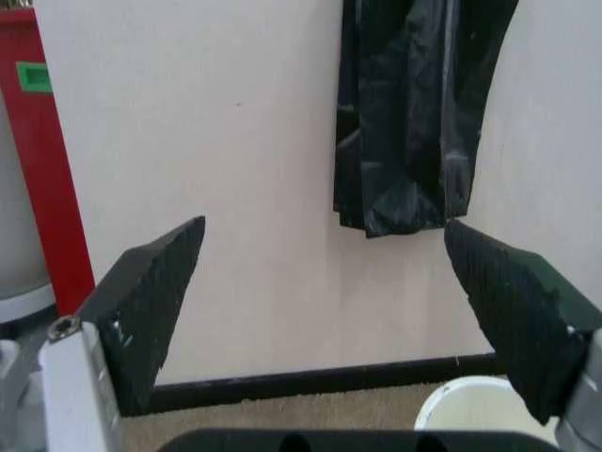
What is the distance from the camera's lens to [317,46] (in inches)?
19.08

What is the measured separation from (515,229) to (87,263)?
95.7 centimetres

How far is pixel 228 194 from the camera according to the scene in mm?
543

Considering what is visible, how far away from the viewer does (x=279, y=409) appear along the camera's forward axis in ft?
2.255

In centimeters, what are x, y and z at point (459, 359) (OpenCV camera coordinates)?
(39.5, 24.3, 75.3)

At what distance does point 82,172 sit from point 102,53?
0.498ft

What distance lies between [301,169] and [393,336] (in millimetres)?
376

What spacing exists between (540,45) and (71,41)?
30.16 inches

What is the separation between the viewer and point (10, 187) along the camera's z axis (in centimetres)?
66.5

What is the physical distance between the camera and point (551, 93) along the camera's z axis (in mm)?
563

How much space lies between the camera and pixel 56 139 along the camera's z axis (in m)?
0.601

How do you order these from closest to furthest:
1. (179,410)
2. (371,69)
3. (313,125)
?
(371,69)
(313,125)
(179,410)

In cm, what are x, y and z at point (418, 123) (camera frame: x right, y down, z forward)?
(16.9, -11.4, 43.7)

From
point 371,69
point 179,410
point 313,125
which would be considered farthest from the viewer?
point 179,410

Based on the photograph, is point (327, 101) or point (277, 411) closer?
point (327, 101)

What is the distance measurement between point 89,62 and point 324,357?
1.977 ft

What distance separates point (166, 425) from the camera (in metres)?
0.648

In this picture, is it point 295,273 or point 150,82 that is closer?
point 150,82

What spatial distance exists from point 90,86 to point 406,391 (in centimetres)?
78.9

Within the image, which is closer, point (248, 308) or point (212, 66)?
point (212, 66)

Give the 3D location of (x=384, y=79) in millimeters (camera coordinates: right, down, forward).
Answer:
(120, -161, 434)

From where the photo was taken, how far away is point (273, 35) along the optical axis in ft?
1.545

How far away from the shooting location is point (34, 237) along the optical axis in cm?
72.7
